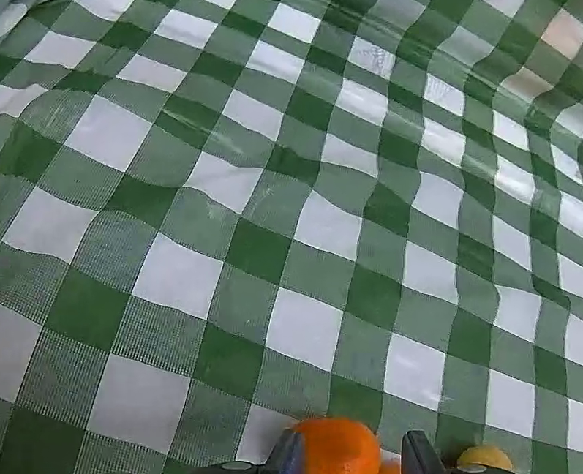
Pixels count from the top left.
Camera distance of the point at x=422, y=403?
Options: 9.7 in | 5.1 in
9.7 in
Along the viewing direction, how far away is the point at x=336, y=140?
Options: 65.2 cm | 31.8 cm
31.8 cm
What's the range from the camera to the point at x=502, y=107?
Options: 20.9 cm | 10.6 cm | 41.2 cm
41.2 cm
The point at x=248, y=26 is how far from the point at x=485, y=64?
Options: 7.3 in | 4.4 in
7.3 in
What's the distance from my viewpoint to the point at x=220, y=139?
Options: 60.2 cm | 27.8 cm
27.8 cm
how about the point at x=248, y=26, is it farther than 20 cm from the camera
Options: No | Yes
Yes
